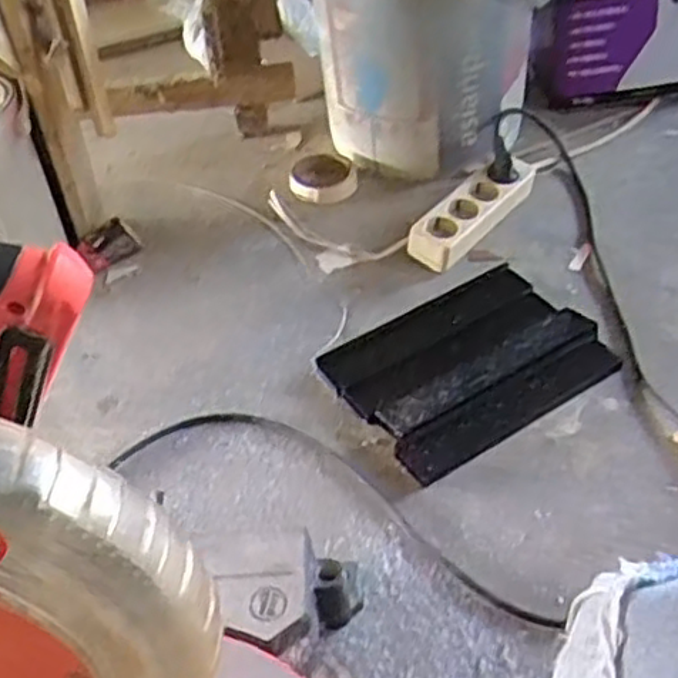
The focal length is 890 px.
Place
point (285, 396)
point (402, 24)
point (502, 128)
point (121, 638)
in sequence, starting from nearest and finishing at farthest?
point (121, 638) < point (285, 396) < point (402, 24) < point (502, 128)

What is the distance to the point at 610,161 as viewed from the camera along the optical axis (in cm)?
111.0

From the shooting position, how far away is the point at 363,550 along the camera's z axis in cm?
76.4

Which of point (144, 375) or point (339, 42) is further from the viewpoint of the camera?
point (339, 42)

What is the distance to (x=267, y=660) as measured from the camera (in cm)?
62.7

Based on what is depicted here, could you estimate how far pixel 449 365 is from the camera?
2.889 feet

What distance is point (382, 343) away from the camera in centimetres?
90.1

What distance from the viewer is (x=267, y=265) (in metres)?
1.04

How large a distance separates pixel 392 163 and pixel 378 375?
0.37 meters

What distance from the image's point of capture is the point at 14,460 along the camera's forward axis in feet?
1.02

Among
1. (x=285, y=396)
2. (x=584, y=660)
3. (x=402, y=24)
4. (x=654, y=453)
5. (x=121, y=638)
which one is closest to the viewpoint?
(x=584, y=660)

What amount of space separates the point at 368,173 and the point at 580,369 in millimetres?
431

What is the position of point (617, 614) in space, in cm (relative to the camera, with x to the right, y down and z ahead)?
(9.3, 9.2, 30.8)

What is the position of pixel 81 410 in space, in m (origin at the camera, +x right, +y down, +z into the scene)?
(-0.259, 0.072, 0.889)

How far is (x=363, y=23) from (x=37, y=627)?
849 mm

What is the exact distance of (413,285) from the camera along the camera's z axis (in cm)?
100.0

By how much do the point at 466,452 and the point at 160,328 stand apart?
0.37 meters

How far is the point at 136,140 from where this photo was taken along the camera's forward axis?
3.925 feet

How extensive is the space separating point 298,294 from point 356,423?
19.5 cm

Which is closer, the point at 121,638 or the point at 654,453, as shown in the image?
the point at 121,638

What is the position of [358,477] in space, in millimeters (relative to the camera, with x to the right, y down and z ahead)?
(17, 126, 818)

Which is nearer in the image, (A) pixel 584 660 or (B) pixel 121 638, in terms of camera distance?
(A) pixel 584 660

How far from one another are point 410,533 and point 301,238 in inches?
17.92
